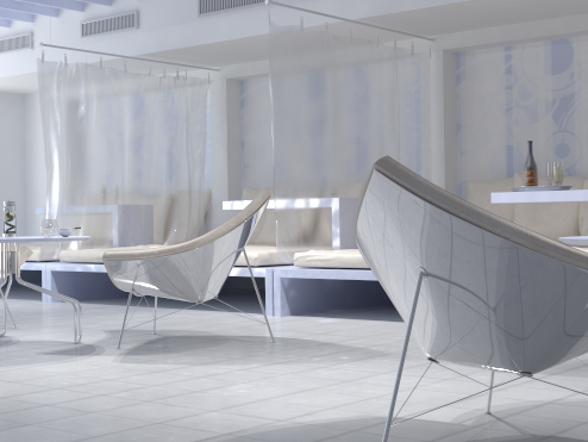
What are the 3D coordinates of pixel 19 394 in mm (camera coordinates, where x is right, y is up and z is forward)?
(-969, -614, 3677)

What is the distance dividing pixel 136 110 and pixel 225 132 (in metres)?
1.02

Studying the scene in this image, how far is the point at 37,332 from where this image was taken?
5.75 meters

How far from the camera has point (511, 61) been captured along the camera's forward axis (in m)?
8.04

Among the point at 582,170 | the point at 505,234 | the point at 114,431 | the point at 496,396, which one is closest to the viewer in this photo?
the point at 505,234

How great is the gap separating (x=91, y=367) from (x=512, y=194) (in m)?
3.14

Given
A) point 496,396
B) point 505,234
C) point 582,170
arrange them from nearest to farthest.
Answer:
point 505,234 → point 496,396 → point 582,170

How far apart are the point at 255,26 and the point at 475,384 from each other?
4.71 metres

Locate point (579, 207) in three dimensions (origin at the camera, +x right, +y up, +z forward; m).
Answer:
(1.96, 0.09, 7.42)

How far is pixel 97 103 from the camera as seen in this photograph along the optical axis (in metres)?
8.42

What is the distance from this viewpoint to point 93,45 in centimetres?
910

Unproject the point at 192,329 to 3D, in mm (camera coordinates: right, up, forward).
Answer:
(-569, -605, 5872)

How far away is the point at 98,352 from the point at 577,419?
2.44 metres

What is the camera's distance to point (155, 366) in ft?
14.4

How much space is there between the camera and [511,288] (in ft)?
8.37

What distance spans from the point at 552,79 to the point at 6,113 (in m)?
5.90

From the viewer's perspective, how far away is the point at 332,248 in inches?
280

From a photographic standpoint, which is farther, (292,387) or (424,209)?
(292,387)

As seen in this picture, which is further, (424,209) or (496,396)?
(496,396)

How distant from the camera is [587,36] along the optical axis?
25.2ft

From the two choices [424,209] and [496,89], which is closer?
[424,209]

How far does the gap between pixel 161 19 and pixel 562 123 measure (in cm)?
327

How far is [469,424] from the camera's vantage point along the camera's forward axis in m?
3.11
